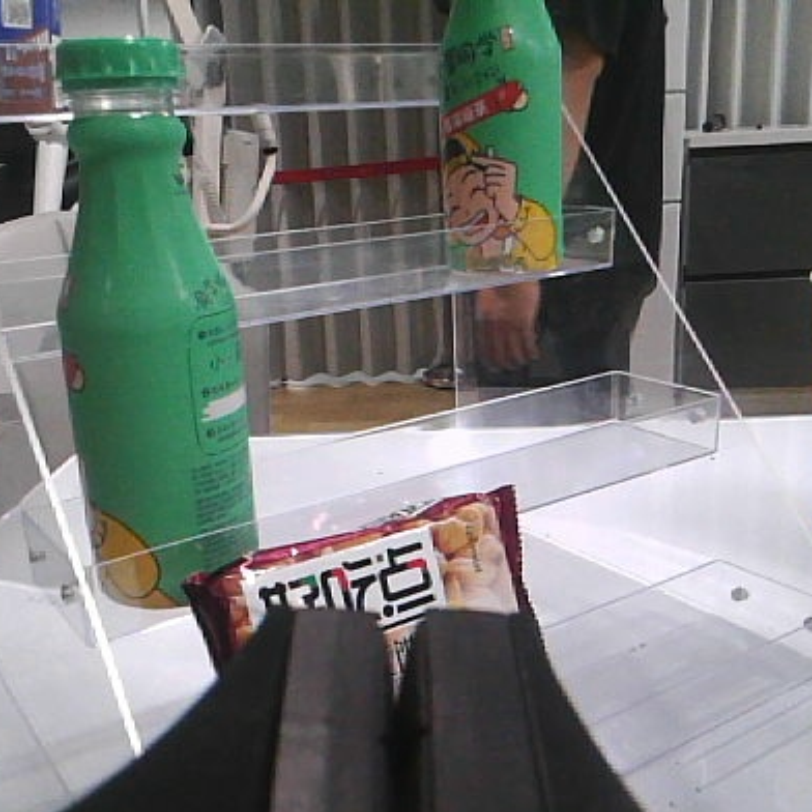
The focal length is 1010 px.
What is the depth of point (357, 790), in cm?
8.3
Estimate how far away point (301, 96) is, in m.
0.548
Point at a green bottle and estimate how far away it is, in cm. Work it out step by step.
Location: (148, 322)
Edges: (61, 330), (232, 308)
Span in the image = sqrt((232 - 61)**2 + (330 - 308)**2) = 172 px
Actual span ~ 6.1 cm
Distance = focal length * actual span / span in the image = 1010 * 6.1 / 172 = 35.8 cm
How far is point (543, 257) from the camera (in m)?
0.549
